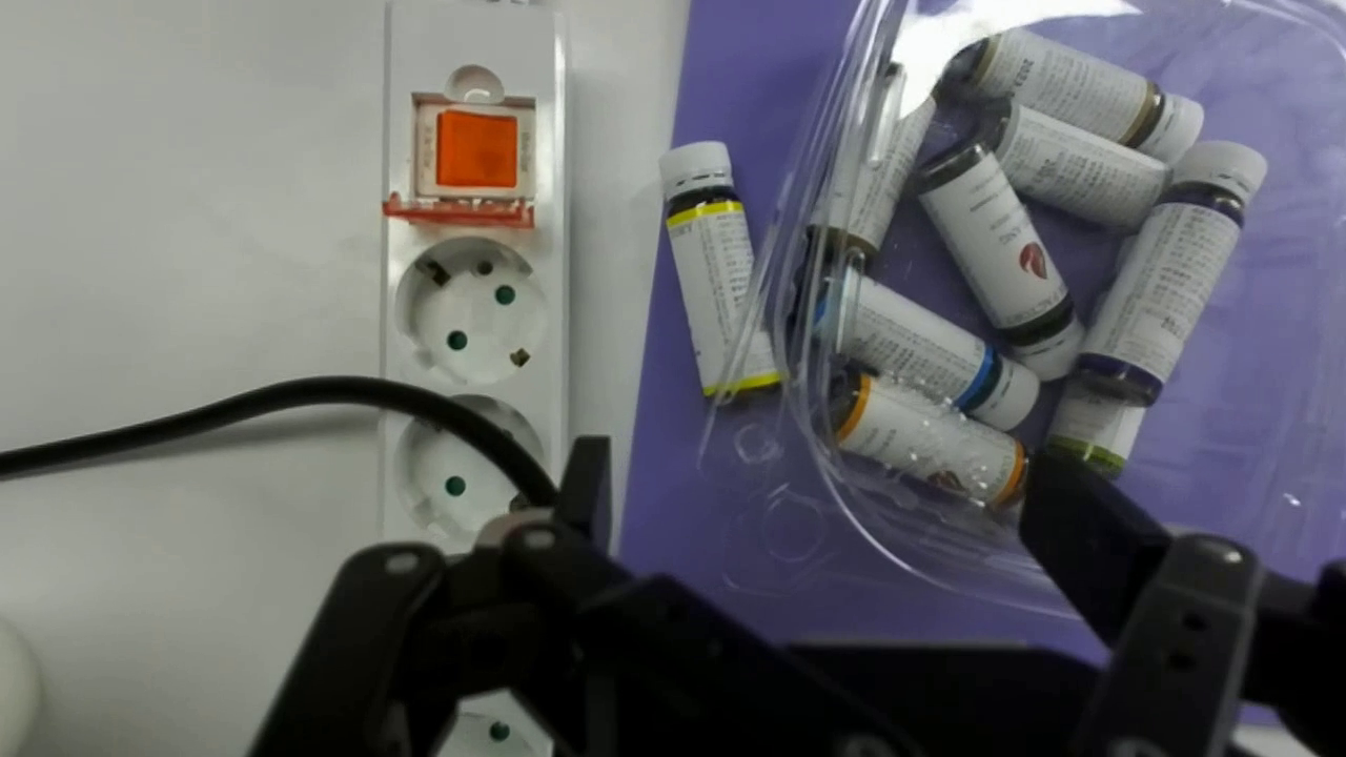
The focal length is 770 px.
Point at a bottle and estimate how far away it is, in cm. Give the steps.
Pixel: (708, 222)
Opposite edges: (689, 144), (742, 391)
Span in pixels = √((742 − 689)² + (391 − 144)²) = 253 px
True span ≈ 7.5 cm
Depth = focal length × true span ÷ span in pixels = 770 × 7.5 ÷ 253 = 22.8 cm
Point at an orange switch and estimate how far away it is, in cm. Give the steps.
Pixel: (478, 138)
Opposite edges: (438, 148), (518, 150)
Span in pixels = √((518 − 438)² + (150 − 148)²) = 80 px
True span ≈ 2.1 cm
Depth = focal length × true span ÷ span in pixels = 770 × 2.1 ÷ 80 = 20.2 cm
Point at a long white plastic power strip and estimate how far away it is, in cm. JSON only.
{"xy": [478, 274], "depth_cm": 22.6}
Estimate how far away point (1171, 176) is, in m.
0.241
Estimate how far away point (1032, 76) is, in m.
0.239
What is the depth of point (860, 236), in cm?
23.2
